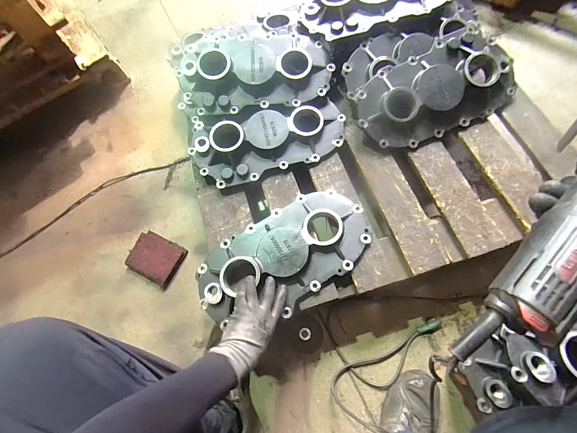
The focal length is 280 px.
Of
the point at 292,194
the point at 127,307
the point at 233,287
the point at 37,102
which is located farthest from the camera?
the point at 37,102

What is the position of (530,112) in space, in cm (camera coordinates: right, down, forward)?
(60.2, -25.8, 68.9)

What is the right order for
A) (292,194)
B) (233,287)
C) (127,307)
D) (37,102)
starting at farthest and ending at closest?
(37,102)
(127,307)
(292,194)
(233,287)

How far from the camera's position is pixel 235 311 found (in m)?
0.517

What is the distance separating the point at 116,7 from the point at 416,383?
5.731 feet

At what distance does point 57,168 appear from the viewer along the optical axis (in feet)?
3.127

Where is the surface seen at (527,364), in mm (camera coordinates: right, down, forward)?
(417, 258, 483)

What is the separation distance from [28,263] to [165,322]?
489 millimetres

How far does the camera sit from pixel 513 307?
233 millimetres

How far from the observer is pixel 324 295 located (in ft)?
1.942

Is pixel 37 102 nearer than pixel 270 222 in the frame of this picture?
No

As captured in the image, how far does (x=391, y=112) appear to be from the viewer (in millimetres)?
674

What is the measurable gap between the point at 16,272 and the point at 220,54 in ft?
2.869

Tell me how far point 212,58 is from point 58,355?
68.5 cm

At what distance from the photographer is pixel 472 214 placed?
62.5 cm

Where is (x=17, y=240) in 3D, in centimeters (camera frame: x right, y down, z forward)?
(-87.2, 7.8, 88.9)

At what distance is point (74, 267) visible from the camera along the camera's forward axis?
82.8 cm

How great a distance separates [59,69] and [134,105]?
0.224 m

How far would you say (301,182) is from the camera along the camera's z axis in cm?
70.5

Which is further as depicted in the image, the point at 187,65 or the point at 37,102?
the point at 37,102

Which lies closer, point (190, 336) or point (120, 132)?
point (190, 336)

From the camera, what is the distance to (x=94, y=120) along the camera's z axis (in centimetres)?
101.2

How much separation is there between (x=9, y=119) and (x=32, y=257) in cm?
44.9
